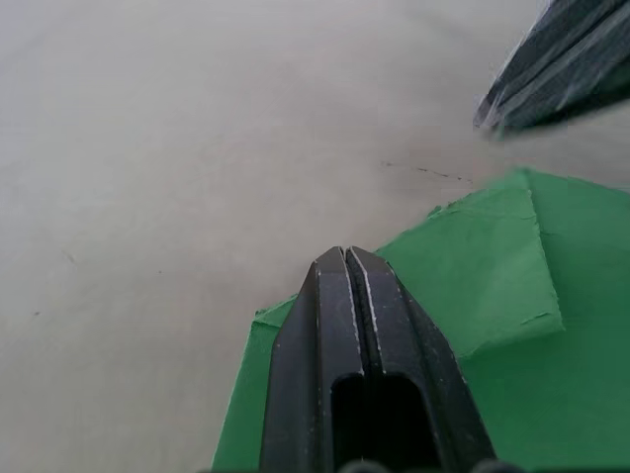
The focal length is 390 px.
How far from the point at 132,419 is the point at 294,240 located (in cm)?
6.1

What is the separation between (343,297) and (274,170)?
0.075m

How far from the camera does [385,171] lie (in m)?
0.132

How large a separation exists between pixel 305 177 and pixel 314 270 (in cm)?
6.1

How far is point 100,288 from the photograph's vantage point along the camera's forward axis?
0.353 feet

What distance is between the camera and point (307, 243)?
11.6 cm

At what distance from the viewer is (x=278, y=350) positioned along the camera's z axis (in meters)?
0.065

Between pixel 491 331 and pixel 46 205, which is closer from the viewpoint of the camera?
pixel 491 331

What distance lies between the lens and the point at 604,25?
0.083 m

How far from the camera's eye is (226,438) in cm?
8.3

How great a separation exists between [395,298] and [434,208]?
0.201 feet

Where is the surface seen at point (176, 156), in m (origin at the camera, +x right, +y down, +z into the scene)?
(-0.049, -0.028, 0.137)

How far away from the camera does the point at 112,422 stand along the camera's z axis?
87mm

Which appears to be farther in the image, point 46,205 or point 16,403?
point 46,205

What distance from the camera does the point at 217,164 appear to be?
13.5 cm

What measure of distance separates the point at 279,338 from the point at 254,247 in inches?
2.04

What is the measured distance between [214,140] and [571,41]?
110mm

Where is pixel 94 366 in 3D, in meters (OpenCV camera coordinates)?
(-0.054, 0.032, 0.095)

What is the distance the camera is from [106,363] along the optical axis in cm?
9.5

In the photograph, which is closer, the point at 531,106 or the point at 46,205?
the point at 531,106

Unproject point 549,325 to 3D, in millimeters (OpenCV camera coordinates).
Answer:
(53, 20, 87)
